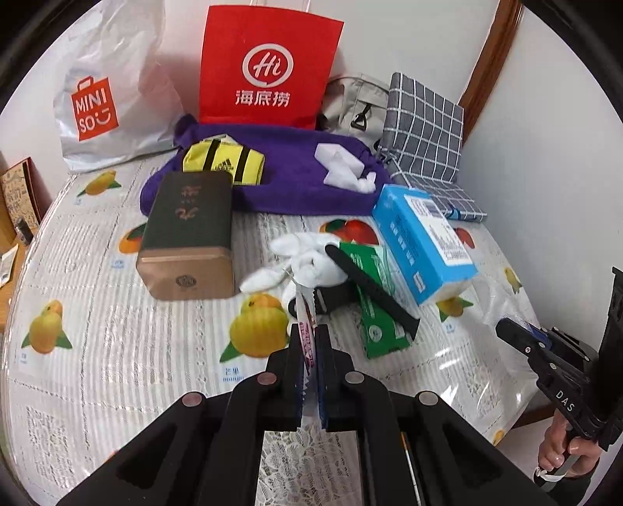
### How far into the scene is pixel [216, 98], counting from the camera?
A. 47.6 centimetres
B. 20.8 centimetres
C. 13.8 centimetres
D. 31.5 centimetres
D

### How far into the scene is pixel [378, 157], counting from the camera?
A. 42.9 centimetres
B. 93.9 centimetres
A

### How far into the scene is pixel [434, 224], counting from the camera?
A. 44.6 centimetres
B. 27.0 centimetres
B

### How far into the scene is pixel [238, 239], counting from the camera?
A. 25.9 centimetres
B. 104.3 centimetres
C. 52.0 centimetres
A

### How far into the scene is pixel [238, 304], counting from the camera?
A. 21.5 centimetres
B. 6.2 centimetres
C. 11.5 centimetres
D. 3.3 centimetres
A

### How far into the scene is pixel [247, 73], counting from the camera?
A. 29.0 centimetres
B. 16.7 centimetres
A

